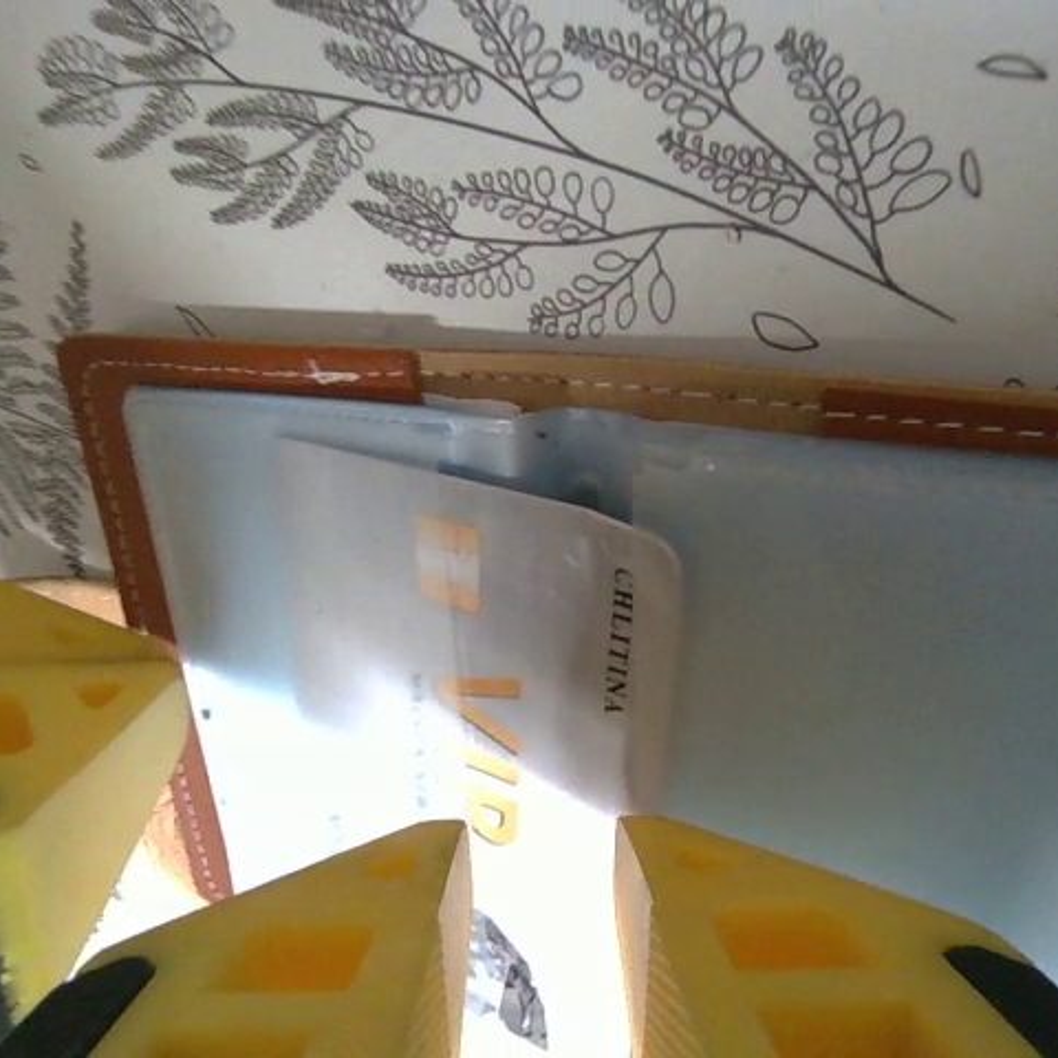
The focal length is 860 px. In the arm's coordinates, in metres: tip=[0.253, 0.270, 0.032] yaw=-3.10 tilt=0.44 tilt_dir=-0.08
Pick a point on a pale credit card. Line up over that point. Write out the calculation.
Pale credit card: at (483, 640)
Going straight down, the gripper lands at: (585, 790)
Gap right in the image ≈ -0.013 m
Gap up in the image ≈ 0.018 m
Image right, in the arm's axes = (cos(yaw), sin(yaw)) = (cos(-3.10), sin(-3.10)) = (-0.999, -0.042)
Image up, in the arm's axes = (-sin(yaw), cos(yaw)) = (0.042, -0.999)
Move = gap right × image right + gap up × image up = -0.013 × (-0.999, -0.042) + 0.018 × (0.042, -0.999) = (0.014, -0.017) m
Goal = tip + move = (0.253, 0.270) + (0.014, -0.017) = (0.267, 0.253) m
Distance to move = √(0.014² + (-0.017)²) = 0.022 m
Lined up to begin with (within 0.02 m)? 0.022 ≥ 0.02, so no
